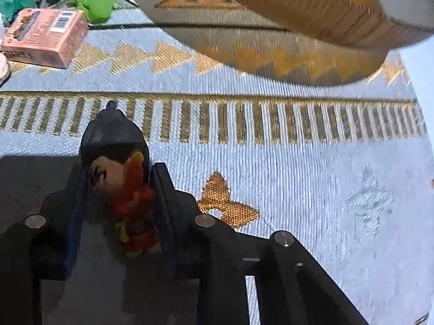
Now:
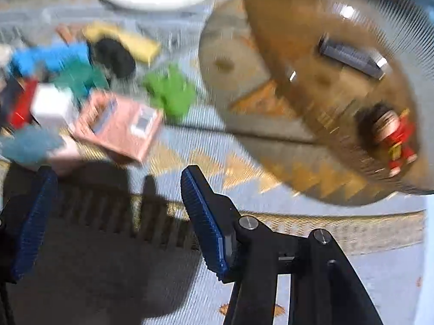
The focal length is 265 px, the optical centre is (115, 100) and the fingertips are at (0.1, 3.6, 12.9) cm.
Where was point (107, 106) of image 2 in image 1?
[32, 17]
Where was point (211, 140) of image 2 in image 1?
[137, 34]
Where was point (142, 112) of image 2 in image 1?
[63, 15]
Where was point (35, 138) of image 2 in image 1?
out of view
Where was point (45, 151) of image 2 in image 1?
out of view
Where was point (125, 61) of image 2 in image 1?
out of view
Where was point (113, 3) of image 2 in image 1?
out of view
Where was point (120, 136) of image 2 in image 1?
[40, 37]
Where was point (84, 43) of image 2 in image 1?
out of view
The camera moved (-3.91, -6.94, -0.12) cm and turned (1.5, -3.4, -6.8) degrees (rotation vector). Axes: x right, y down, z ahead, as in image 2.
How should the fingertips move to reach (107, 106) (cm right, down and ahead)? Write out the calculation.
Match in image 1: (32, 17)
Lens distortion: too large to triangulate
Depth by eye ≈ 19.4 cm
Right of the camera = (x - centre x) * depth / focal length = (107 - 115) * 19.4 / 265 = -0.6 cm
Down from the camera = (y - centre y) * depth / focal length = (106 - 100) * 19.4 / 265 = 0.4 cm
From the fingertips = (right, down, depth) - fingertips = (-0.6, 0.4, 19.4) - (0.1, 3.6, 12.9) = (-0.7, -3.2, 6.5) cm
Between the fingers? no
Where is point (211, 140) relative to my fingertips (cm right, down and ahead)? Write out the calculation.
Match in image 1: (137, 34)
Lens distortion: small
Without the rotation = (137, 34) rotated by (-1.5, 3.4, 6.8) degrees = (160, 45)
Disparity in y = 45 - 140 = -95 px
Pixels from centre = 45 - 100 = -55 px
Depth = (focal length * move down - pixels from centre * move ahead) / disparity = (265 * (-6.94) - (-55) * (-0.12)) / (-95) = (-1839.1 - 6.6) / (-95) = -1845.7 / (-95) = 19.4 cm
Right of the camera ≈ 7.4 cm
Down from the camera ≈ 3.1 cm
From the fingertips = (right, down, depth) - fingertips = (7.4, 3.1, 19.4) - (0.1, 3.6, 12.9) = (7.3, -0.5, 6.5) cm
Between the fingers? no
